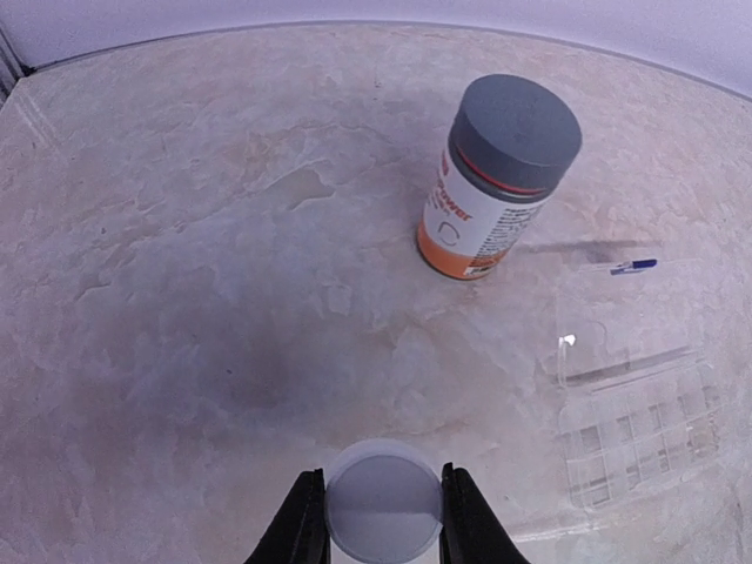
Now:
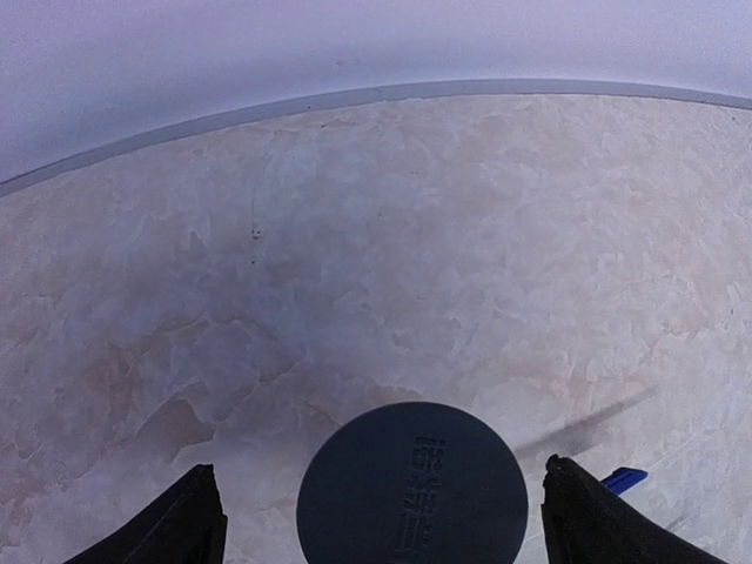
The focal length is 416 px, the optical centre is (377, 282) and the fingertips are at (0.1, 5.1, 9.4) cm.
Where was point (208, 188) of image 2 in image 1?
[340, 55]
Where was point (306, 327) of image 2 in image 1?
[411, 139]
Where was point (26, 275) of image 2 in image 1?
[173, 90]
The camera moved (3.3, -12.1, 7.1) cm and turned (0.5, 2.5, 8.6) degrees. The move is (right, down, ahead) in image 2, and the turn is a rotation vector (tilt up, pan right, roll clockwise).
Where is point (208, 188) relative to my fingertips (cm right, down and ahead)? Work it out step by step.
Same point in image 1: (340, 55)
Lens distortion: too large to triangulate
Depth by eye ~ 23.9 cm
Right of the camera ~ -10.5 cm
Down from the camera ~ -5.8 cm
From the fingertips = (right, down, depth) - fingertips = (-10.5, -5.8, 23.9) - (0.1, 5.1, 9.4) = (-10.6, -10.9, 14.5) cm
Is that point where the fingertips would close? no
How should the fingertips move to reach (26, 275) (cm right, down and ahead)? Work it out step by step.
Same point in image 1: (173, 90)
Lens distortion: too large to triangulate
Depth by eye ~ 20.7 cm
Right of the camera ~ -23.3 cm
Down from the camera ~ -0.5 cm
From the fingertips = (right, down, depth) - fingertips = (-23.3, -0.5, 20.7) - (0.1, 5.1, 9.4) = (-23.4, -5.6, 11.3) cm
Is that point where the fingertips would close? no
